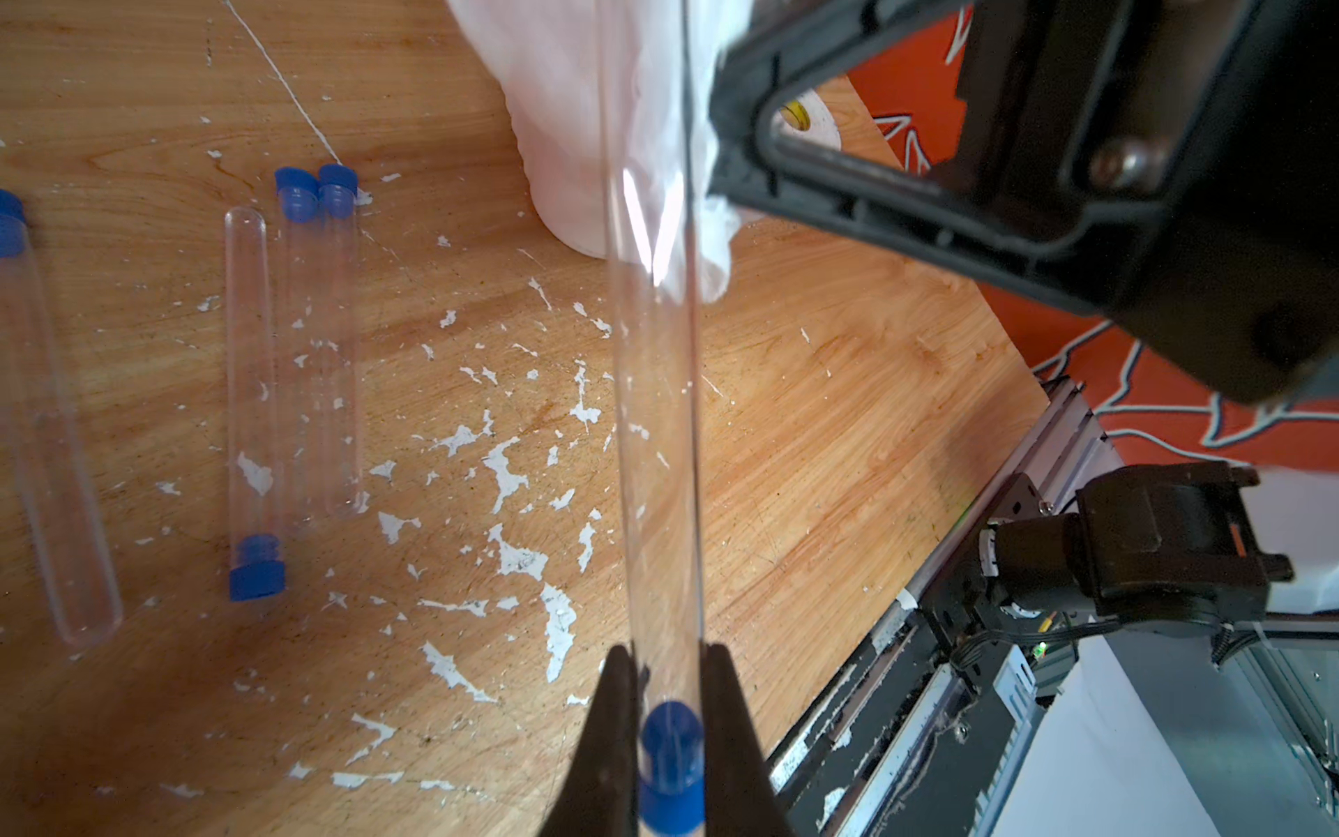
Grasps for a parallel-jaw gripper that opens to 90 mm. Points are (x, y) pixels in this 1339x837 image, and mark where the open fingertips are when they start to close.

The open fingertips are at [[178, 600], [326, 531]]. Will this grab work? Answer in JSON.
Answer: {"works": true}

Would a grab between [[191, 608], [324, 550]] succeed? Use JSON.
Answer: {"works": true}

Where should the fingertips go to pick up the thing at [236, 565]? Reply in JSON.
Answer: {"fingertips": [[149, 621], [350, 525]]}

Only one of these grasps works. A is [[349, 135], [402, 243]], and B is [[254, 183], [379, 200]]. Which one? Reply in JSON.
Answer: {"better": "B", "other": "slips"}

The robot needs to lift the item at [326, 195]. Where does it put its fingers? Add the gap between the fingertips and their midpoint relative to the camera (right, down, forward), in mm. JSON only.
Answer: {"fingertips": [[252, 185], [379, 211]], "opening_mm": 51, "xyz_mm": [-178, -96, 233]}

